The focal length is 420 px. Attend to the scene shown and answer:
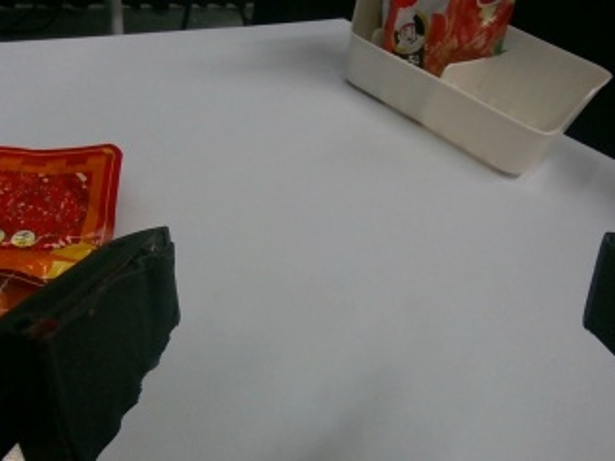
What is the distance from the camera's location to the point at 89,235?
199 millimetres

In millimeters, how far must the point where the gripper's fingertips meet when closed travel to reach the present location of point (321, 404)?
91

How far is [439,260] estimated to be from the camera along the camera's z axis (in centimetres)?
25.9

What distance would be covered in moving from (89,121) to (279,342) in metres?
0.20

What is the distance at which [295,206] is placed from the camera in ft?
0.88

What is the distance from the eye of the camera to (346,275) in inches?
9.09

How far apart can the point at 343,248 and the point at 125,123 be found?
0.17 metres

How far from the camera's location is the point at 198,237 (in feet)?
0.75

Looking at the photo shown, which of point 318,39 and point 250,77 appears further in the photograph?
point 318,39

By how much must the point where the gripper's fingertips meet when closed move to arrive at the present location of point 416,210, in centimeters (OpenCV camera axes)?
(5.9, -2.1, 18.3)

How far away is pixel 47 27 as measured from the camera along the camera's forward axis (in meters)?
1.78

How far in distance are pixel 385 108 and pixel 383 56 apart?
50 millimetres

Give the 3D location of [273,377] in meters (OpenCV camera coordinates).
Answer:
(-0.014, 0.062, 0.177)

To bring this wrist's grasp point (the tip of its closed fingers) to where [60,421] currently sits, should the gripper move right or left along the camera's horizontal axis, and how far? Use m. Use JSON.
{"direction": "left", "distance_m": 0.052}

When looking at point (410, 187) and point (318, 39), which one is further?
point (318, 39)

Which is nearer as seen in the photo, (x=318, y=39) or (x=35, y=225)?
(x=35, y=225)

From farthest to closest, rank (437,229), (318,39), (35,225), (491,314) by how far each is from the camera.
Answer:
(318,39) → (437,229) → (491,314) → (35,225)

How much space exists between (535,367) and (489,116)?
8.69 inches

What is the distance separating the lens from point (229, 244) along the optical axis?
0.23 m

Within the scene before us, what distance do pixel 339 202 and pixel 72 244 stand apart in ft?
0.51

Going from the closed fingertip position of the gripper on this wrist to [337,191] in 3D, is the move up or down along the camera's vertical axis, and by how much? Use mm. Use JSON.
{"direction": "up", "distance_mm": 34}

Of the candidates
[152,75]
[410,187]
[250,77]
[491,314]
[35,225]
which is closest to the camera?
[35,225]

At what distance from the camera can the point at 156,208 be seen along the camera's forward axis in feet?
0.78

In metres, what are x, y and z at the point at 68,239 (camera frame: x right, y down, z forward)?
(-0.108, 0.004, 0.196)

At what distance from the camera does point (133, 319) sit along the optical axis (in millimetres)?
71

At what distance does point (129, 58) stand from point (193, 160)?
156 millimetres

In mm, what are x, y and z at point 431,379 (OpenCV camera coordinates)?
(58, 70, 192)
